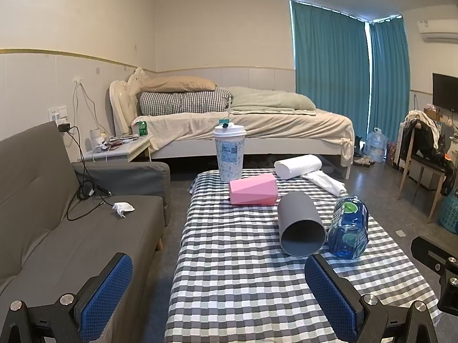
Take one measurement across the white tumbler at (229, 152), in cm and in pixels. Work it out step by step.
Physical span ≈ 7.0 cm
Opposite edges: (216, 154), (243, 150)
Span in pixels = sqrt((243 - 216)^2 + (154 - 150)^2) = 27 px
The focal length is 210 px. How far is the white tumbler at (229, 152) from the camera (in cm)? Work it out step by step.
Depth = focal length * physical span / span in pixels = 210 * 7.0 / 27 = 54.4 cm
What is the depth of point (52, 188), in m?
0.737
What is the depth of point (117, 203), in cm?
79.5
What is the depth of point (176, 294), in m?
0.247
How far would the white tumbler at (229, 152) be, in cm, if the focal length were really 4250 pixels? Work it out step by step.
Depth = focal length * physical span / span in pixels = 4250 * 7.0 / 27 = 1101.9 cm
